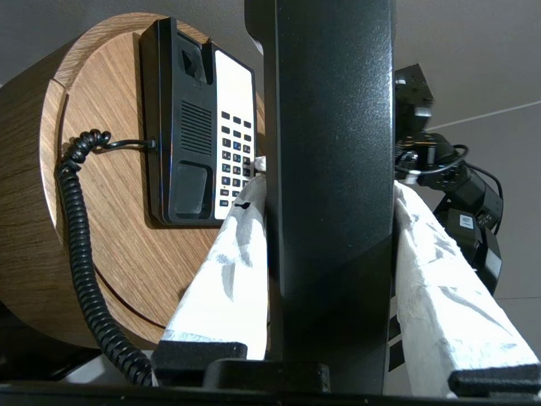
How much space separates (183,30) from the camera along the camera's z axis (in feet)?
1.427

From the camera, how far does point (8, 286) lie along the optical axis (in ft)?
1.155

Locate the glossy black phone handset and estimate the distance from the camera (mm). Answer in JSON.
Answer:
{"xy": [326, 141], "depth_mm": 95}

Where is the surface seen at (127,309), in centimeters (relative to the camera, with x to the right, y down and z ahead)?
(-13.2, 9.9, 34.6)

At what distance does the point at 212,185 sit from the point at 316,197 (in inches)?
12.89

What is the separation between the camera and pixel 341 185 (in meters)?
0.097

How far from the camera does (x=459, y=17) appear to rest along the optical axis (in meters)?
0.642

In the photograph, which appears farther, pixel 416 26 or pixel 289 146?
pixel 416 26

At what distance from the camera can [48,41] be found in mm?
623

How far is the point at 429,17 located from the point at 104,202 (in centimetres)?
61.8

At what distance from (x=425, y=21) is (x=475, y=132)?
1.541 ft

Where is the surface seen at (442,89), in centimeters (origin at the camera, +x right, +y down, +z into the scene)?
(42.0, -27.5, 87.3)

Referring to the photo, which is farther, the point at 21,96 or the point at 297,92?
the point at 21,96

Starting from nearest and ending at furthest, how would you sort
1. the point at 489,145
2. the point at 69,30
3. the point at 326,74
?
the point at 326,74, the point at 69,30, the point at 489,145

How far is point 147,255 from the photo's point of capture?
1.273ft

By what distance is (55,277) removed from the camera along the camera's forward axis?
1.041 feet

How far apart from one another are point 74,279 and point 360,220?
0.874 ft

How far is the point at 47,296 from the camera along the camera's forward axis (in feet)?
1.088
